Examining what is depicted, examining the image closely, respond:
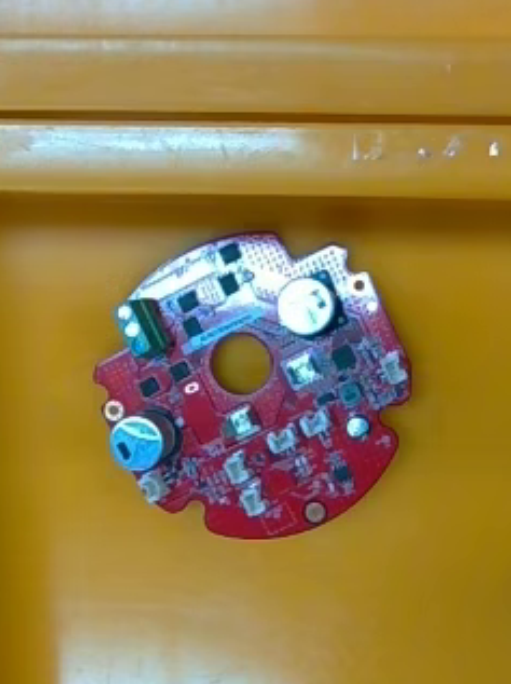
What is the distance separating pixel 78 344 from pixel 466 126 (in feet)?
0.46

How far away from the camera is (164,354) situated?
10.25 inches

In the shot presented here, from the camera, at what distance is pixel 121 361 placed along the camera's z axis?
26.3 cm

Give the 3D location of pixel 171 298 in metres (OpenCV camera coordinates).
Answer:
(-0.025, -0.012, 0.259)

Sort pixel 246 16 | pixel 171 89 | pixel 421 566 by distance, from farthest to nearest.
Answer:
pixel 421 566, pixel 246 16, pixel 171 89

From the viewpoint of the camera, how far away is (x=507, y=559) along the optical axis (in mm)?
268

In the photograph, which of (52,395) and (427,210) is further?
(52,395)

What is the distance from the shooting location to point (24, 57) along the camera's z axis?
0.19 meters

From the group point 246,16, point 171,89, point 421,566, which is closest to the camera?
point 171,89

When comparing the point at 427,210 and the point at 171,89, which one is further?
the point at 427,210

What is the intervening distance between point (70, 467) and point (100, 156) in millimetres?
118

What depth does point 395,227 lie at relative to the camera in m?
0.25

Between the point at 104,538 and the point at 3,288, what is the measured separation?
8.6 cm

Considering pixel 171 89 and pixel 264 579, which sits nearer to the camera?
pixel 171 89

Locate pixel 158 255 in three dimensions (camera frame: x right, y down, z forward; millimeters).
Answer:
(-28, -25, 261)

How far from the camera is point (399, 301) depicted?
25.5cm

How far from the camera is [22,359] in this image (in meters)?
0.27

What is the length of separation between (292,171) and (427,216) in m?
0.07

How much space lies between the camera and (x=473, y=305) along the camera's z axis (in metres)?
0.25

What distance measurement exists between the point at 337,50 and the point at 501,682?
21.3 centimetres

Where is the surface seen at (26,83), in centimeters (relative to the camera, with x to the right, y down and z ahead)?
(-4.8, -5.4, 19.4)

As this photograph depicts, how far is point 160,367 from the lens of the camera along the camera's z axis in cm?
26.1

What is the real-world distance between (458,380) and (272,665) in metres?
0.12
